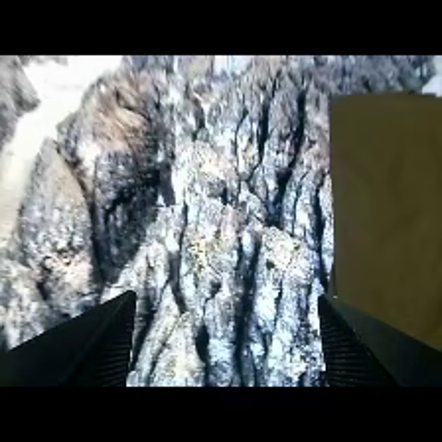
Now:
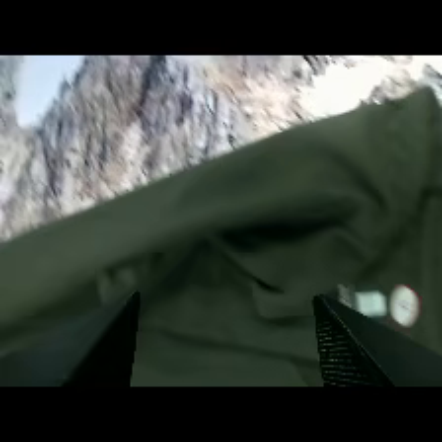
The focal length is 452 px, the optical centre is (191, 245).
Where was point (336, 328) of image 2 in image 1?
on the gripper
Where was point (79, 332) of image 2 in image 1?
on the gripper
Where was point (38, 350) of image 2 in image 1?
on the gripper
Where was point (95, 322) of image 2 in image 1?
on the gripper
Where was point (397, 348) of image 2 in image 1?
on the gripper
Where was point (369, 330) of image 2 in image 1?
on the gripper
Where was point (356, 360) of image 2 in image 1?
on the gripper
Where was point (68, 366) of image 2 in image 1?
on the gripper
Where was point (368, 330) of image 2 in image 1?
on the gripper
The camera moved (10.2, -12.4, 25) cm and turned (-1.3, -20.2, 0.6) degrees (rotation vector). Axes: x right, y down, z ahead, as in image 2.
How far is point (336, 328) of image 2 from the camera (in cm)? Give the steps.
In image 1: it moves with the camera, so can't triangulate
Depth: about 15.3 cm
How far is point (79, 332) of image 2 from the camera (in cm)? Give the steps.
In image 1: it moves with the camera, so can't triangulate
Depth: about 13.7 cm
